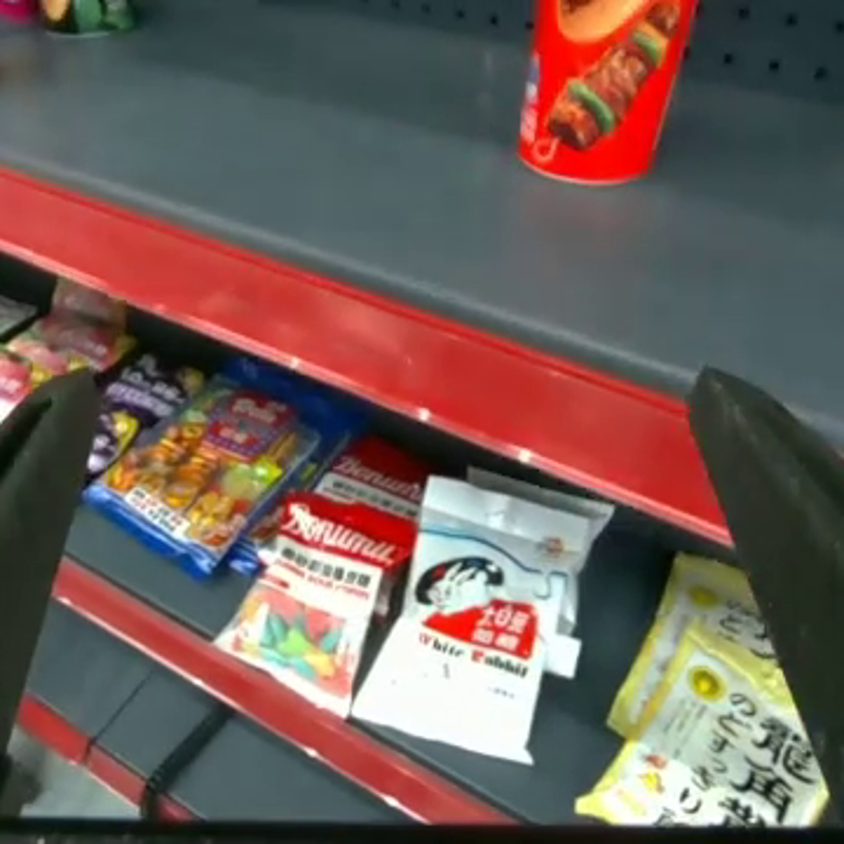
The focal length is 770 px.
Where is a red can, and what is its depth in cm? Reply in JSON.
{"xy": [603, 80], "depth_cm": 33.4}
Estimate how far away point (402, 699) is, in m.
0.609
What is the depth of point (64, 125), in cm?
42.8
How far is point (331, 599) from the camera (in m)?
0.652
